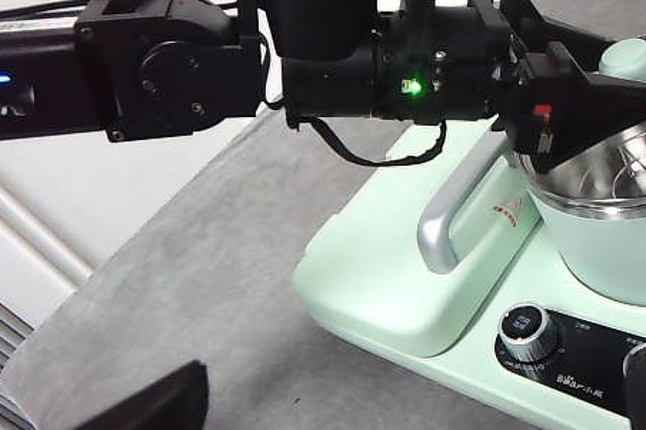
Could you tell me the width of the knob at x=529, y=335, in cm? 3.2 cm
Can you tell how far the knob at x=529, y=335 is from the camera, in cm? 39.7 cm
